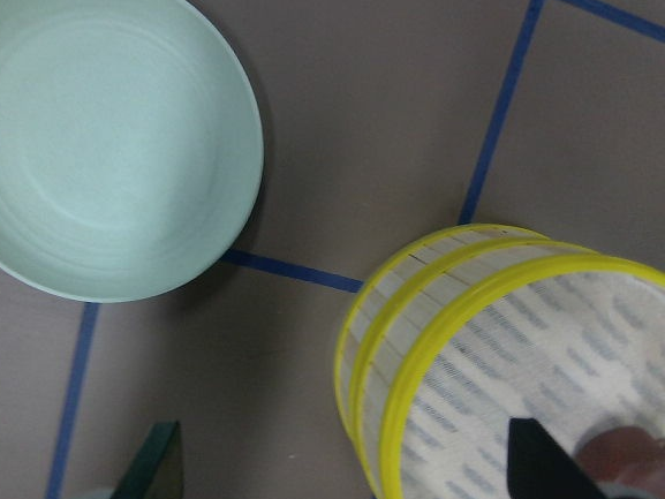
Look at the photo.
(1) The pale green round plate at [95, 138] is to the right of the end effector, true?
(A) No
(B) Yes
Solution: A
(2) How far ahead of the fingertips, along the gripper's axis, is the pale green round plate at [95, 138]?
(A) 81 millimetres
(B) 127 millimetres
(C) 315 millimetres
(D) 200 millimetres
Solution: D
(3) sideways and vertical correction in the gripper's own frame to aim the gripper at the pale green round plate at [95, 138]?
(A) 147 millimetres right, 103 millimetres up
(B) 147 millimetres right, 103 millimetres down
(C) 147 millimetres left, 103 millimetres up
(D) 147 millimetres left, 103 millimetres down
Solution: C
